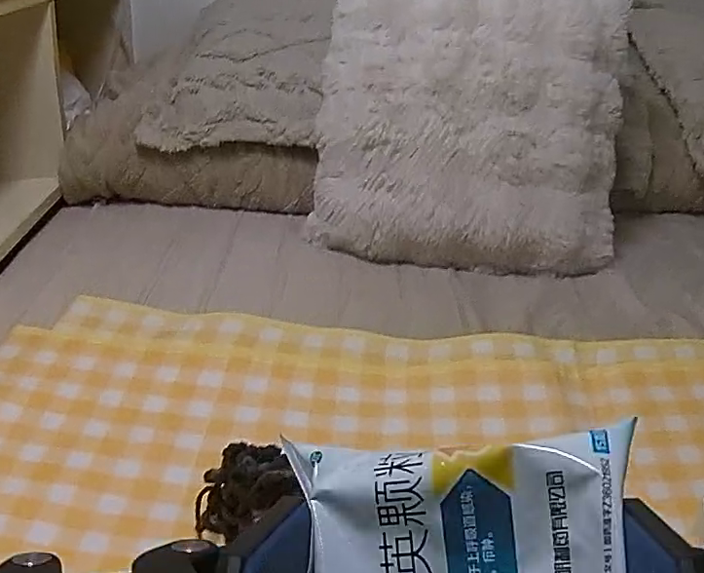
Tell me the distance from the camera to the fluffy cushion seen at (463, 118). 77.8 cm
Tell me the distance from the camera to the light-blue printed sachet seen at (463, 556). 12.9 cm
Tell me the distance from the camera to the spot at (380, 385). 61.3 cm
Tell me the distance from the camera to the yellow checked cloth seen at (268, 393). 59.3 cm
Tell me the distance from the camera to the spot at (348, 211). 82.8 cm
